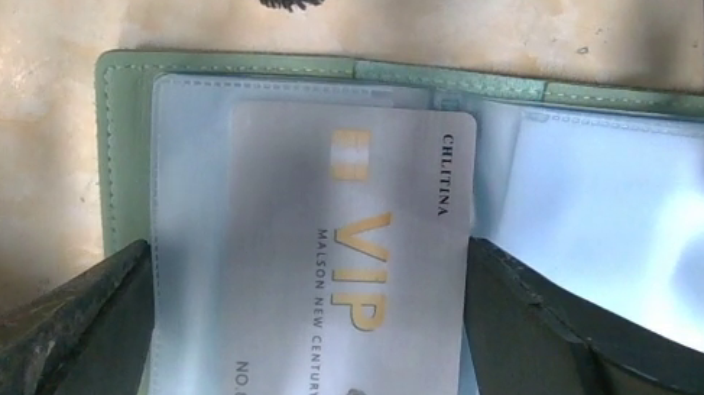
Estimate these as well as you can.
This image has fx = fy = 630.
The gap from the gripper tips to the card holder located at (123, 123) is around 0.05 m.
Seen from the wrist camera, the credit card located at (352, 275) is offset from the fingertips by 0.01 m to the right.
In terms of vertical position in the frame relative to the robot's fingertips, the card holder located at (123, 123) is further up.
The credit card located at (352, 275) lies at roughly 0.14 m from the camera.
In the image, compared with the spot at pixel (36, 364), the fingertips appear higher.
